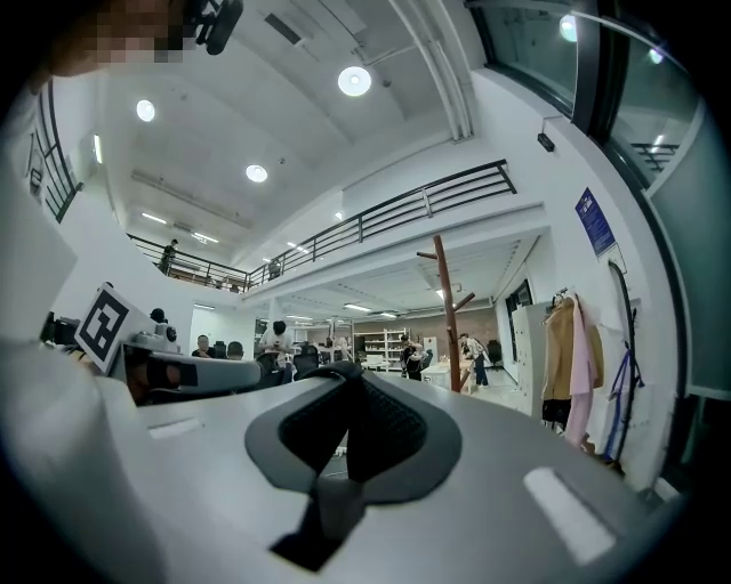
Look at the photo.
Point to a wooden rack. Answer "skip" if you can't see it.
=> (449, 307)
Check whether the distance from the camera to the point at (273, 179) is below 7 m. Reply YES or NO.
=> YES
